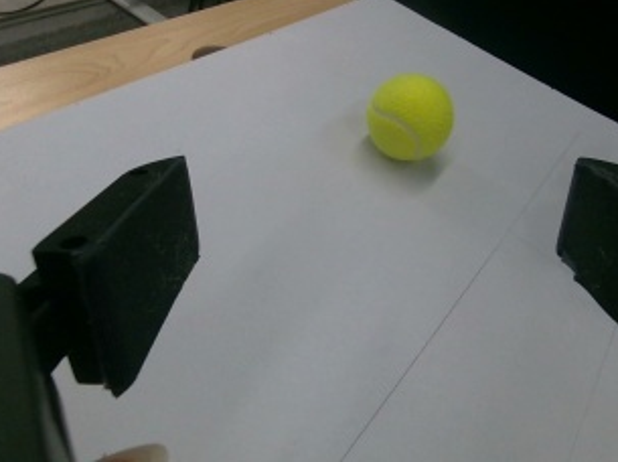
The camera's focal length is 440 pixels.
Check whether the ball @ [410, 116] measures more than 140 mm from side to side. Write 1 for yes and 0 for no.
0
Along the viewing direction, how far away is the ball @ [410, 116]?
314 mm
